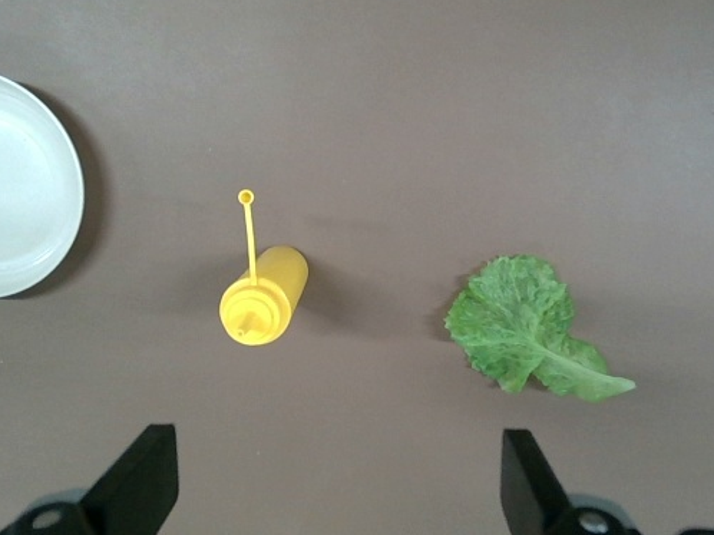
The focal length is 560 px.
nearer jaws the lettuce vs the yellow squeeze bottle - the yellow squeeze bottle
